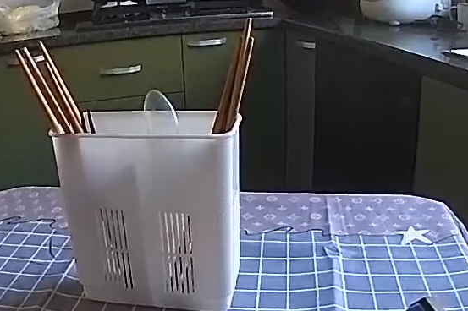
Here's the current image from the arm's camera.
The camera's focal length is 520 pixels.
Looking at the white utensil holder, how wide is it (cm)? 14.1 cm
